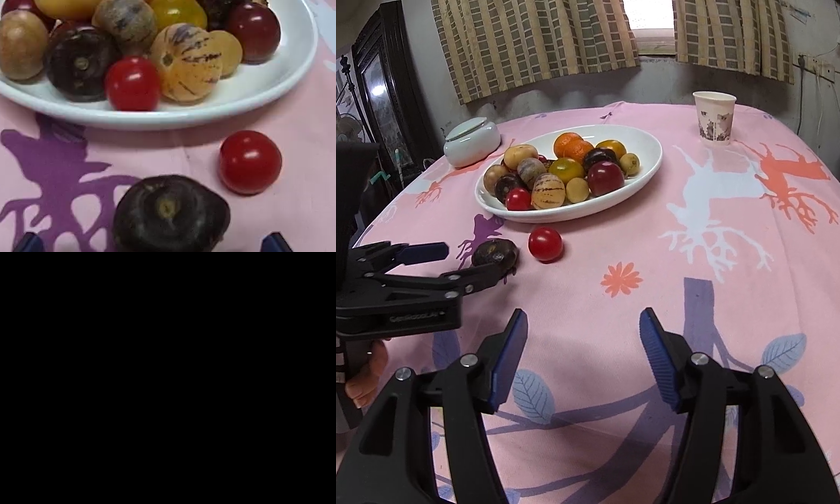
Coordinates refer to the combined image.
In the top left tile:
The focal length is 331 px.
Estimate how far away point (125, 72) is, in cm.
15.8
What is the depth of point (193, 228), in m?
0.128
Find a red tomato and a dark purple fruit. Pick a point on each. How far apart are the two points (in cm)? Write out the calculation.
Red tomato: pixel (251, 163), depth ~ 15.0 cm
Dark purple fruit: pixel (171, 225), depth ~ 12.9 cm
Difference across the image ~ 4.6 cm
Depth difference = 15.0 - 12.9 = 2.1 cm
Straight-line distance = sqrt(difference across the image**2 + depth difference**2) = sqrt(4.6**2 + 2.1**2) = 5.1 cm
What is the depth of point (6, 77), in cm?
18.0
